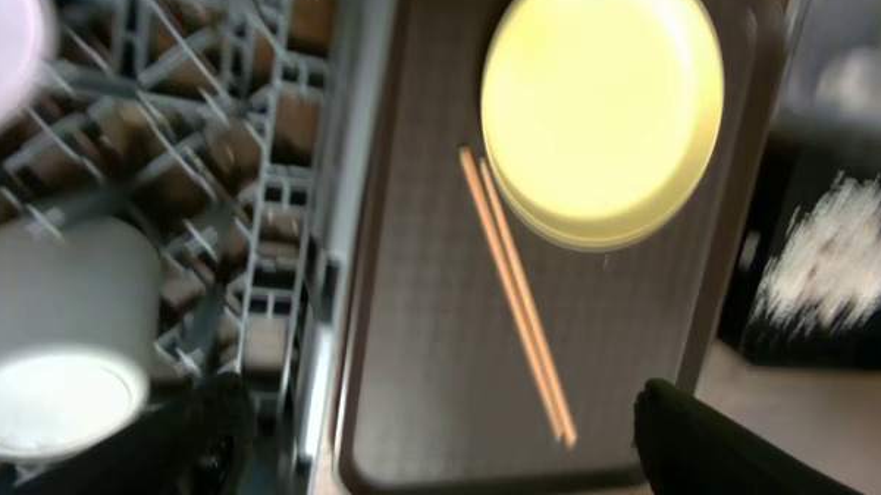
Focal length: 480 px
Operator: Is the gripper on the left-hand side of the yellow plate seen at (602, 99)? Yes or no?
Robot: Yes
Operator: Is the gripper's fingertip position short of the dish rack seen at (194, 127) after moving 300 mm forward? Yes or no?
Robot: No
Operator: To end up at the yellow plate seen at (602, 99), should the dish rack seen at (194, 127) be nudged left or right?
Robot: right
